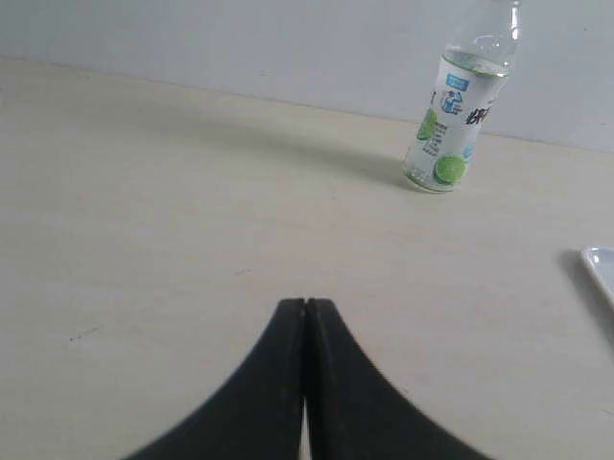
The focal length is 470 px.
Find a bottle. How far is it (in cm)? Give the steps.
Position in the image: (456, 119)
Endpoints: (436, 78), (493, 104)
Size in pixels = √((493 - 436)² + (104 - 78)²) = 63 px
True size ≈ 6.3 cm
Depth = focal length · true size / size in pixels = 470 · 6.3 / 63 = 47.0 cm
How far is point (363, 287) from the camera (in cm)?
38.9
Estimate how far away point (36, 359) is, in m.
0.291
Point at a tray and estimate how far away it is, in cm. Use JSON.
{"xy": [602, 269], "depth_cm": 46.2}
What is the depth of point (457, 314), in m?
0.382
